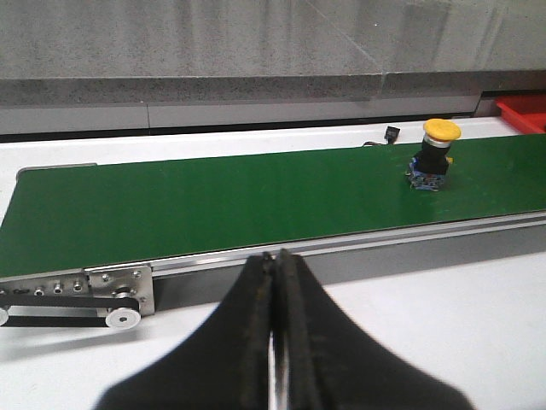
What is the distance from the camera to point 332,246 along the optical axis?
408 millimetres

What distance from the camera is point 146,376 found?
0.199 feet

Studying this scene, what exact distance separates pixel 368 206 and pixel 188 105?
33.7 centimetres

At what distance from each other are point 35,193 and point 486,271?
1.602 feet

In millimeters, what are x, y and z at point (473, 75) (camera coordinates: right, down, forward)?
(339, -187, 716)

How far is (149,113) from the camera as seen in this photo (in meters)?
0.636

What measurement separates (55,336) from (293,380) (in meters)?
0.375

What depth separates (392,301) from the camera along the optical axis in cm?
43.3

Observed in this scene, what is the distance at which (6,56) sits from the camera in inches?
23.71

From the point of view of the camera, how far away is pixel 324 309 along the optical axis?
8.4cm

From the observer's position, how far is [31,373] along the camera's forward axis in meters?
0.344

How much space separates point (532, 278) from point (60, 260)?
48.6 cm

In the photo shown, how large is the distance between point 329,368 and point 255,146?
595 mm

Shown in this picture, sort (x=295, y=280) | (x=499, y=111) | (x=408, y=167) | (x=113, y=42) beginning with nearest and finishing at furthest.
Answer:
(x=295, y=280), (x=408, y=167), (x=113, y=42), (x=499, y=111)

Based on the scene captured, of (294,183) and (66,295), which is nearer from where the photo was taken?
(66,295)

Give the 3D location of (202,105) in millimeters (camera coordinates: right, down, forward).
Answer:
(-110, -124, 646)

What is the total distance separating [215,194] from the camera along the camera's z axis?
43.9 cm

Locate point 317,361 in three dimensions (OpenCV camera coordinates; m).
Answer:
(0.007, 0.027, 0.064)

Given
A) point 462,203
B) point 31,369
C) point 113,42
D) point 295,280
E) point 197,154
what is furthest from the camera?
point 113,42

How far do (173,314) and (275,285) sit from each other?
1.065 feet

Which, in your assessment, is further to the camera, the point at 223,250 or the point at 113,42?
the point at 113,42

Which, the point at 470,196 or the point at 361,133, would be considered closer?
the point at 470,196

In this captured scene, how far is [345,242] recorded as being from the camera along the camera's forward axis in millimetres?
407
